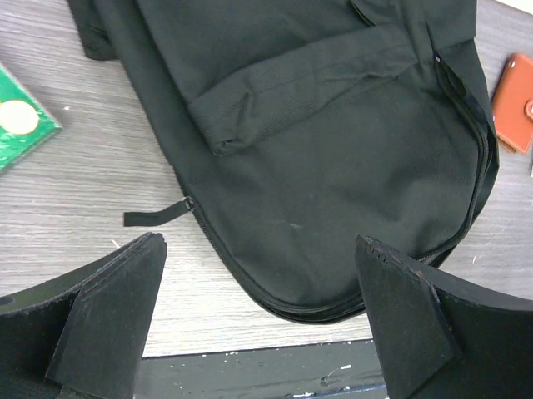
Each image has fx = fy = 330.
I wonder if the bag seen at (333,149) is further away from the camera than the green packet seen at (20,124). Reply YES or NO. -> YES
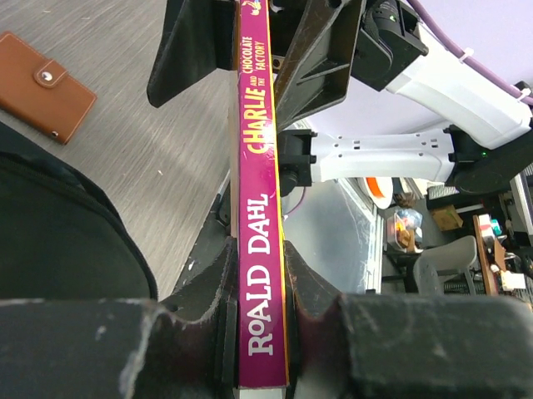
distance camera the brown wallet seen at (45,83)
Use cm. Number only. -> 35.4
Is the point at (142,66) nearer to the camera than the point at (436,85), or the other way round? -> point at (436,85)
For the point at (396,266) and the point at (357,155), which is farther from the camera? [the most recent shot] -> point at (396,266)
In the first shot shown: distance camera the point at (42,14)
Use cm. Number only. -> 24.8
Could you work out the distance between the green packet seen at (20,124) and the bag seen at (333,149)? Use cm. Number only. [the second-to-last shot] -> 25.2
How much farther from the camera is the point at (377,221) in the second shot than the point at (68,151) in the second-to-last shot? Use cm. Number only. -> 76.4
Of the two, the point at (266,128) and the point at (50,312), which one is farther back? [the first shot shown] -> point at (266,128)
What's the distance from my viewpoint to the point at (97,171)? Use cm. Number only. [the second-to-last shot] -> 27.2
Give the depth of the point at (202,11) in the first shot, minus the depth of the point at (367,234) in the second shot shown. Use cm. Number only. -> -70.7
